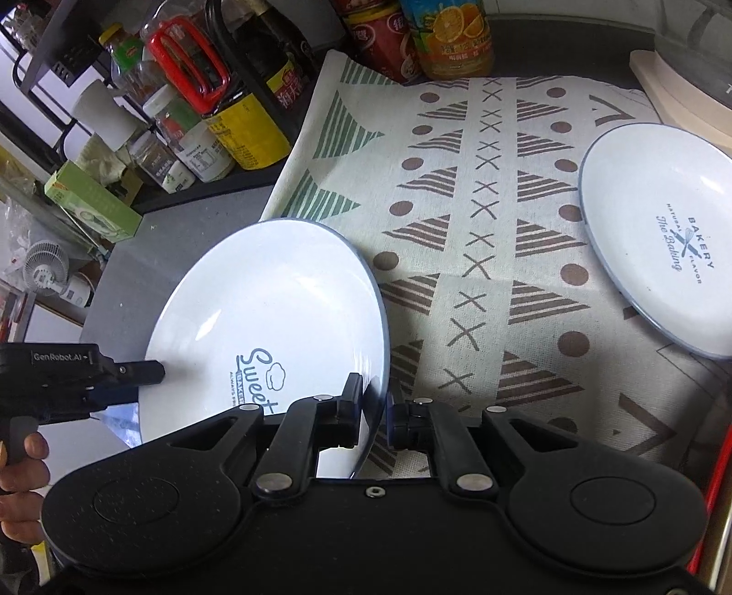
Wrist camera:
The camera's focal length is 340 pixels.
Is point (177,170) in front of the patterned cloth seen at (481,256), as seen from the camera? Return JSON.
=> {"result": false}
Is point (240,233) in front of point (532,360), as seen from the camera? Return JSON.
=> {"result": false}
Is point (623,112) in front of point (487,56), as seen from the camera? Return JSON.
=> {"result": true}
